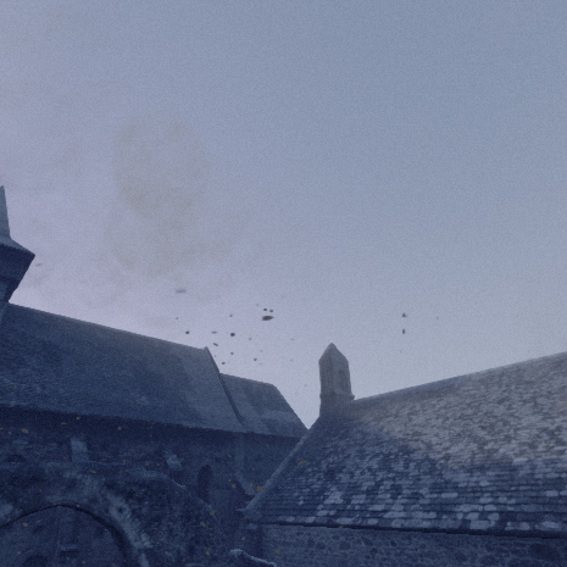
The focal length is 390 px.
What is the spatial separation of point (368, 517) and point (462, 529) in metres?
3.48

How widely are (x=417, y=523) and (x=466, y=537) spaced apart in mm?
1474

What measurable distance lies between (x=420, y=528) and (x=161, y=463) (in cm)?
1158

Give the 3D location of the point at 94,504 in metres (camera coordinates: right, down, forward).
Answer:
(-6.04, 7.11, 11.52)

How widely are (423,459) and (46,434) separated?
15.2m

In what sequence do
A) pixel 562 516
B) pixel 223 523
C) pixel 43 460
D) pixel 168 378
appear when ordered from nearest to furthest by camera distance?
pixel 562 516
pixel 43 460
pixel 223 523
pixel 168 378

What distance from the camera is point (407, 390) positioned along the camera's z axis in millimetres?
21064

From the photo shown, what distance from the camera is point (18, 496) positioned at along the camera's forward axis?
1048cm

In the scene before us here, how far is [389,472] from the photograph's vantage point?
15342 millimetres

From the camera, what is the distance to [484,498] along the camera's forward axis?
465 inches

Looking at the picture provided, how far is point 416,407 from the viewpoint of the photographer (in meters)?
18.9

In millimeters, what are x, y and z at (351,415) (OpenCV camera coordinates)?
(3827, 7661, 21803)

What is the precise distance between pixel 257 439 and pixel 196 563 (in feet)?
32.8

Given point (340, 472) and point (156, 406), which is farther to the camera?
point (156, 406)

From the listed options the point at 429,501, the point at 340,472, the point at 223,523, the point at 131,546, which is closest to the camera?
the point at 131,546

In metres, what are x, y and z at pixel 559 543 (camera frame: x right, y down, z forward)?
(6.98, 6.68, 9.73)

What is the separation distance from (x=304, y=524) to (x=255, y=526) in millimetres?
3126

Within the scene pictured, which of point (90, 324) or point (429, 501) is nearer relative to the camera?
point (429, 501)

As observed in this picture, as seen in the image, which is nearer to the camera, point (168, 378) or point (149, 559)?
point (149, 559)

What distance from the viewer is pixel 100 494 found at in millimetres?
11759

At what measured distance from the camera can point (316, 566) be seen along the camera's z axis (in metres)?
14.4

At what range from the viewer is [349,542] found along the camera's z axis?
13.7m

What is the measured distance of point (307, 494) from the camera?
1693 cm
